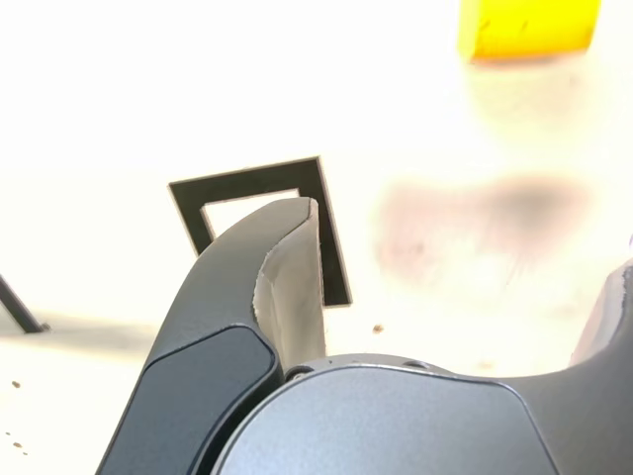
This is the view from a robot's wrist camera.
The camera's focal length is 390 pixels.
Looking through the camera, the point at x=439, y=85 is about 7 inches away.
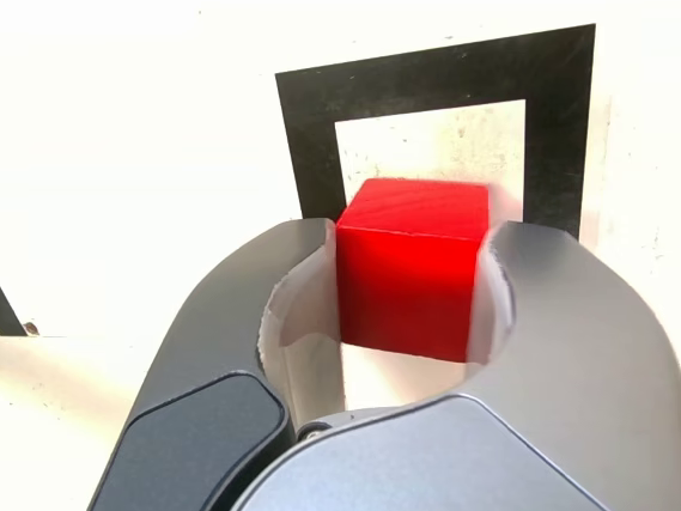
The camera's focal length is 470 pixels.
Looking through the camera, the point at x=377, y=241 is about 5 inches away.
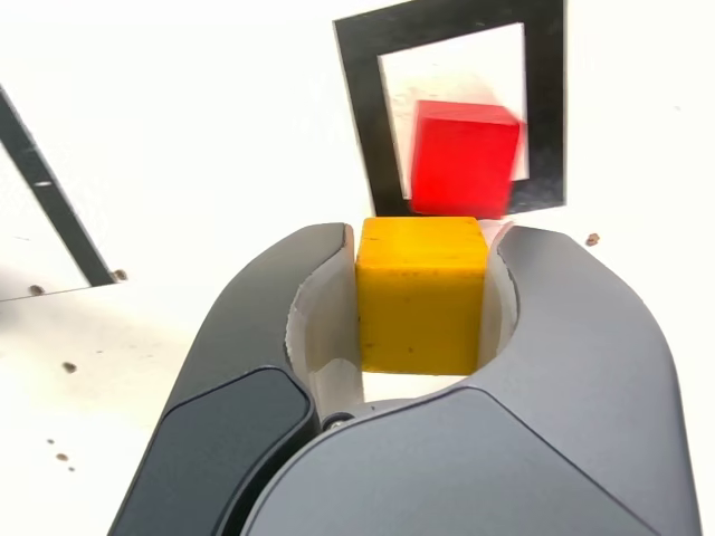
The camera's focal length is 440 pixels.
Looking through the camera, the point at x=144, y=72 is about 8 inches away.
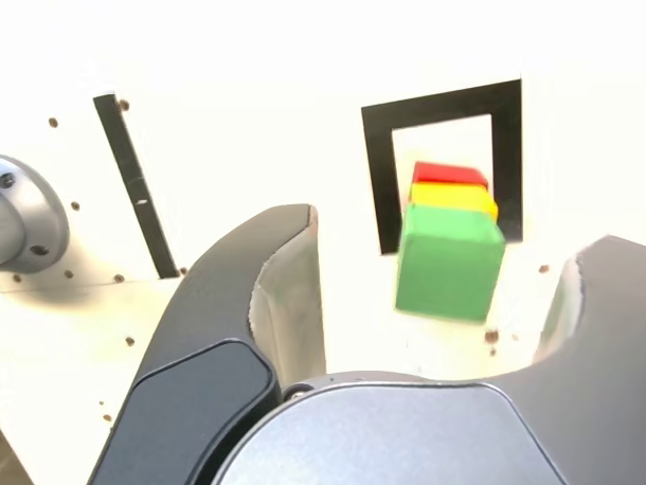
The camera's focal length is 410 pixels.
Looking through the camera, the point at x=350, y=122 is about 11 inches away.
